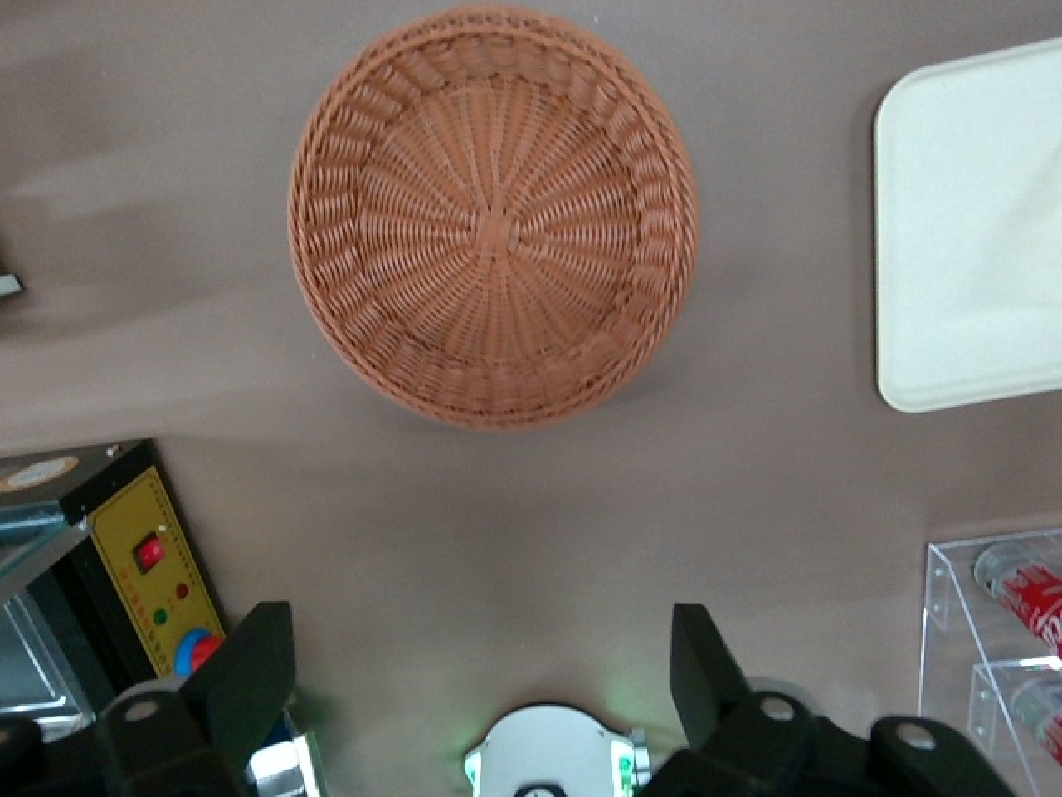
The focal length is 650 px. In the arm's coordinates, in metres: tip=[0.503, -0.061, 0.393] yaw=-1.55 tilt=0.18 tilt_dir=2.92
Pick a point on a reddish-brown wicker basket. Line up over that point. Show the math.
Reddish-brown wicker basket: at (492, 208)
Going straight down, the gripper lands at: (537, 312)
Offset right in the picture ≈ -0.034 m
Offset up in the picture ≈ 0.081 m
Picture right, in the arm's axes = (cos(yaw), sin(yaw)) = (cos(-1.55), sin(-1.55)) = (0.021, -1.000)
Picture up, in the arm's axes = (-sin(yaw), cos(yaw)) = (1.000, 0.021)
Move = offset right * picture right + offset up * picture up = -0.034 * (0.021, -1.000) + 0.081 * (1.000, 0.021) = (0.080, 0.036) m
Goal = tip + move = (0.503, -0.061) + (0.080, 0.036) = (0.583, -0.025) m
Length of the move = sqrt(0.080^2 + 0.036^2) = 0.088 m
Lined up to begin with (within 0.02 m)? 0.088 >= 0.02, so no
